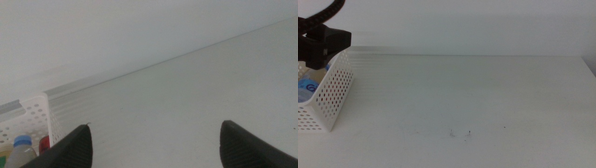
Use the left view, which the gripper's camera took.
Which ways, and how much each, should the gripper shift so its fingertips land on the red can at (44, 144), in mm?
Left 239 millimetres / down 231 millimetres / forward 296 millimetres.

